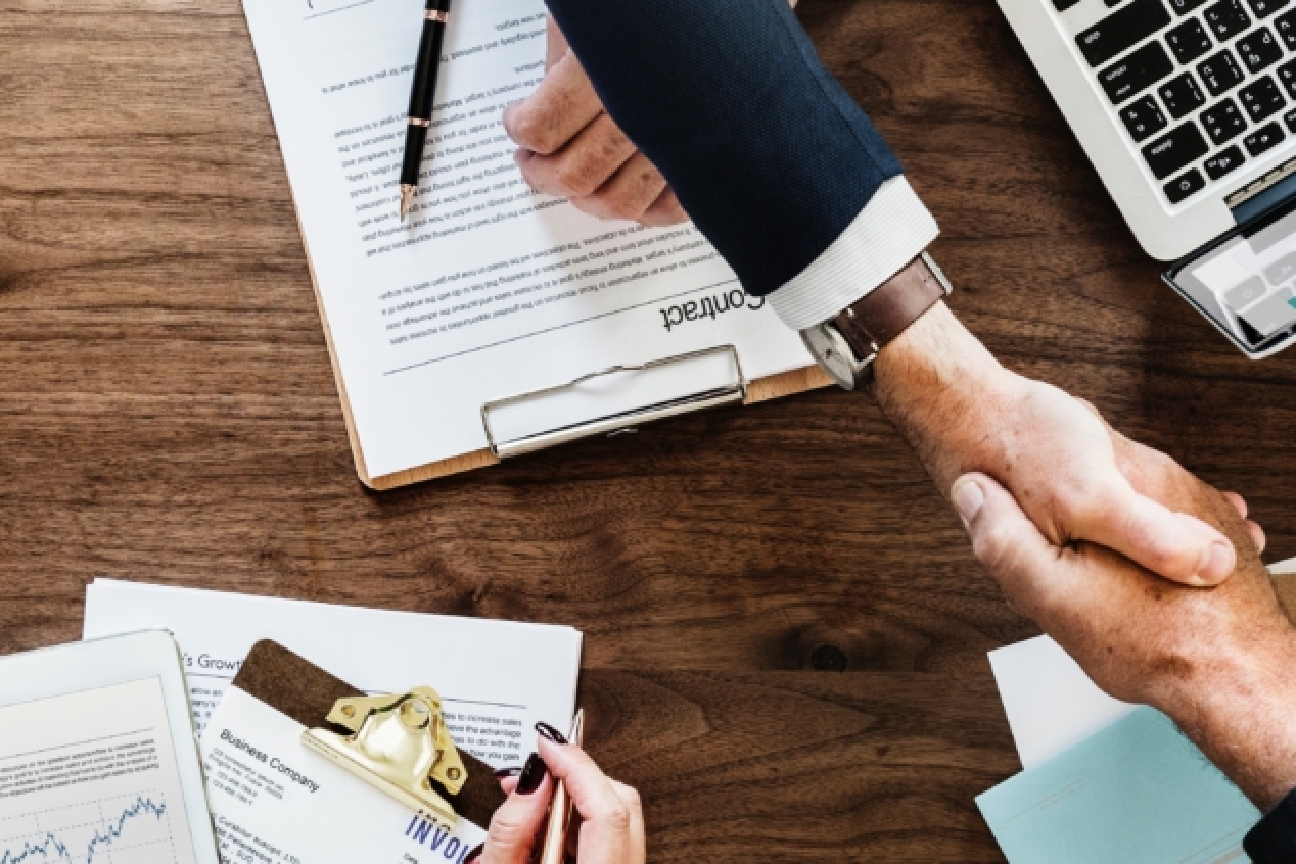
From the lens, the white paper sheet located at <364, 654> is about 83.8 centimeters away.
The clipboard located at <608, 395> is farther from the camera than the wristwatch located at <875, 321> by 14.2 centimeters.
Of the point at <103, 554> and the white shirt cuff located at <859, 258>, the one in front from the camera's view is the white shirt cuff located at <859, 258>.
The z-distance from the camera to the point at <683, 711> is 84.5 centimeters.
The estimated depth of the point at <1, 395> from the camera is 84.0 centimeters.
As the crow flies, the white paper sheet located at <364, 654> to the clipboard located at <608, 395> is 16.7 centimeters.
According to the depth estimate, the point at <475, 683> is 83.8 centimeters from the camera.
